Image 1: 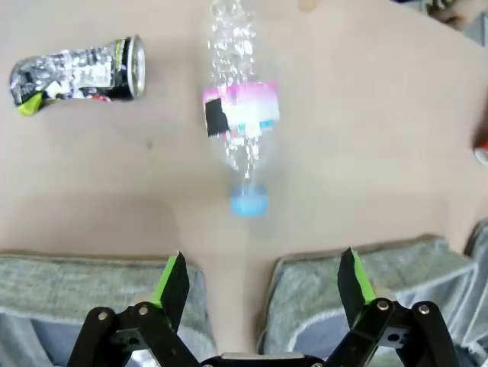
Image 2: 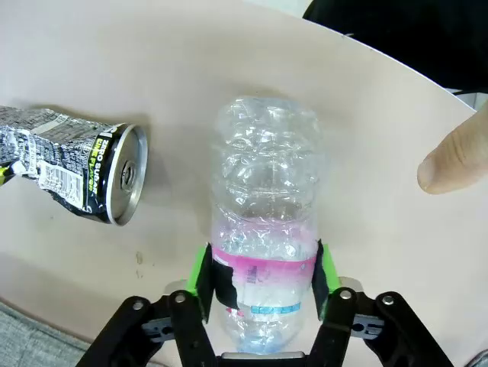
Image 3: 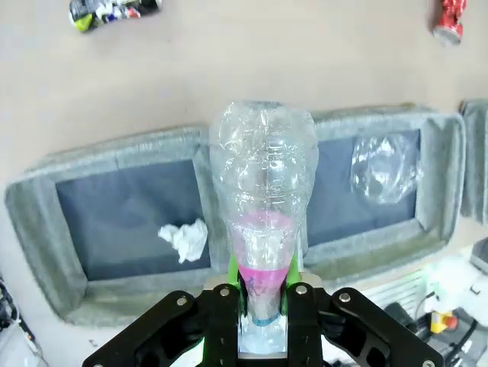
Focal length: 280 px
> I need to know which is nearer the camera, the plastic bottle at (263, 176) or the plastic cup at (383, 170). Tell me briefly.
It looks like the plastic bottle is nearer.
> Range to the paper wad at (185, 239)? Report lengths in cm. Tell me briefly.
I'd say 33.4 centimeters.
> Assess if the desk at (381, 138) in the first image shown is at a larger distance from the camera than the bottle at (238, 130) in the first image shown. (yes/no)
Yes.
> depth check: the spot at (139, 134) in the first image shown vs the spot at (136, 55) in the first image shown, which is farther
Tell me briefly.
The farther one is the spot at (139, 134) in the first image shown.
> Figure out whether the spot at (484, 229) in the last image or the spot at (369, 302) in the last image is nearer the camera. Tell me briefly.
The spot at (369, 302) in the last image, it seems.
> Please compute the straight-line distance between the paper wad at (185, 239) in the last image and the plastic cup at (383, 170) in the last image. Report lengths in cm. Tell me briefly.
They're about 29.4 centimeters apart.
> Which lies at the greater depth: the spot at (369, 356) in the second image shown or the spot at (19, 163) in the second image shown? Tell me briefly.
The spot at (369, 356) in the second image shown, by depth.
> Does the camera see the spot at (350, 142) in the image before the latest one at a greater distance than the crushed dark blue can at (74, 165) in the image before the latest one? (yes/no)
Yes.
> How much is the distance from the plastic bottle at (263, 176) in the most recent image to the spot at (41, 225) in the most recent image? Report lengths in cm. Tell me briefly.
Roughly 37.4 centimeters in a straight line.
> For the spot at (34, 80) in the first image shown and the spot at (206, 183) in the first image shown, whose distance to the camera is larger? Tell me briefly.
The spot at (206, 183) in the first image shown, it's more distant.
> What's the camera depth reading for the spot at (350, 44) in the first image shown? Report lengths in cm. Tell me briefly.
The camera is 23.3 centimeters from the spot at (350, 44) in the first image shown.
